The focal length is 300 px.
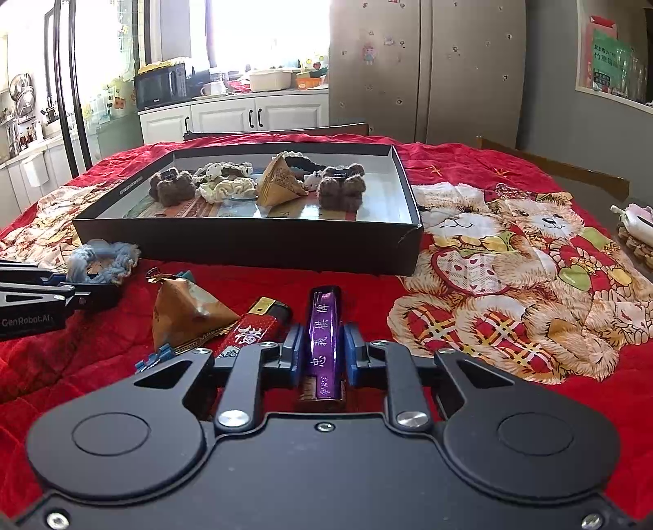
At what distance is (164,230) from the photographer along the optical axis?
21.9 centimetres

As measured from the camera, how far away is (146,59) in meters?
1.698

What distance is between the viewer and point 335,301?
165 millimetres

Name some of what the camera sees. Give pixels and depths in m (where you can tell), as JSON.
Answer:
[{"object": "red lighter", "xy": [255, 330], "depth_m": 0.164}, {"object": "purple lighter", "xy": [325, 338], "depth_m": 0.128}, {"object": "red quilt", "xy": [469, 163]}]

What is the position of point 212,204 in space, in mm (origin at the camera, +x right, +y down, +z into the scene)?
(-122, -58, 314)

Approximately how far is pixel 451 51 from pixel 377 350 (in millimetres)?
1419

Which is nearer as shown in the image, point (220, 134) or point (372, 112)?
point (220, 134)

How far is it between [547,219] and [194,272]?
377 millimetres

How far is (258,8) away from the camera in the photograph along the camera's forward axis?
5.301ft

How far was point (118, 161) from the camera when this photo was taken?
1.757 feet

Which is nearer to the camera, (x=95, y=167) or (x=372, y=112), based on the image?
(x=95, y=167)

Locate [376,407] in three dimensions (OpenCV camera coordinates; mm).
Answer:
(24, 69, 126)

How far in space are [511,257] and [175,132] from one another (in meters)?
2.094

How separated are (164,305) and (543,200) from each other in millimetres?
437

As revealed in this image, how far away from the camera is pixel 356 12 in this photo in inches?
38.78

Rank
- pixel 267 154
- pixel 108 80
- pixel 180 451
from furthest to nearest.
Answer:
pixel 108 80 > pixel 267 154 > pixel 180 451

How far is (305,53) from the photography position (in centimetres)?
171.8

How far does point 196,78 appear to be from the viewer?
1671 mm
